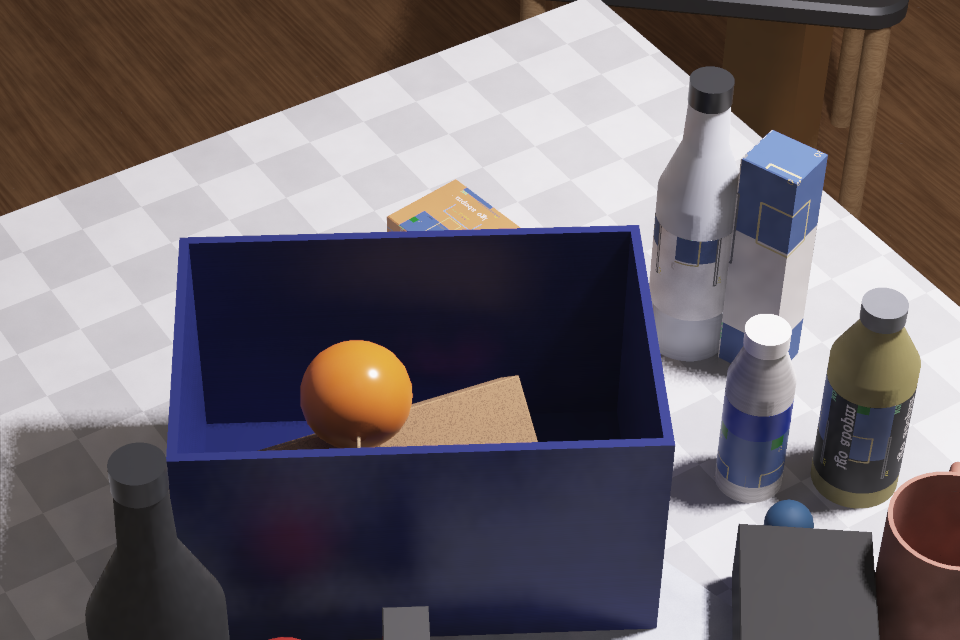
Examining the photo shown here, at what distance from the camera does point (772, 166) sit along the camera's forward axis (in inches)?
59.96

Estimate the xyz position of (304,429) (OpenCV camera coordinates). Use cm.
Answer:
(-12.2, 7.6, 159.1)

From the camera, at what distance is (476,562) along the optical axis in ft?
4.643

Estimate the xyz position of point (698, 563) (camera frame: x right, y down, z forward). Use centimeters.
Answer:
(14.5, 16.1, 151.3)

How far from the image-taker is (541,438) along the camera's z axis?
1.588 metres

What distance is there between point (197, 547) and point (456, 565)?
160mm

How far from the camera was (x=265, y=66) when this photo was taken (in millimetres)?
3139

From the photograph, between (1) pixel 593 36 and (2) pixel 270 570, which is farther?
(1) pixel 593 36

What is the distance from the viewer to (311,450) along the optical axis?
4.417ft

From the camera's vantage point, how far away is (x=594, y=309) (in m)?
1.540

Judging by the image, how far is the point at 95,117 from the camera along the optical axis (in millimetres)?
3051

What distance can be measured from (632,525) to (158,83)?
184.3cm

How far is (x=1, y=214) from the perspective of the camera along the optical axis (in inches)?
114.32

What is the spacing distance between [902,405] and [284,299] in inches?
16.22

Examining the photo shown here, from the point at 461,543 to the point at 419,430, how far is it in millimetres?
95

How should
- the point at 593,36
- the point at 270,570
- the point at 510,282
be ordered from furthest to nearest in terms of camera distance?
1. the point at 593,36
2. the point at 510,282
3. the point at 270,570

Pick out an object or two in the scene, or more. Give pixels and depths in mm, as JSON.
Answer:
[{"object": "bottle", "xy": [867, 404], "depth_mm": 1483}]
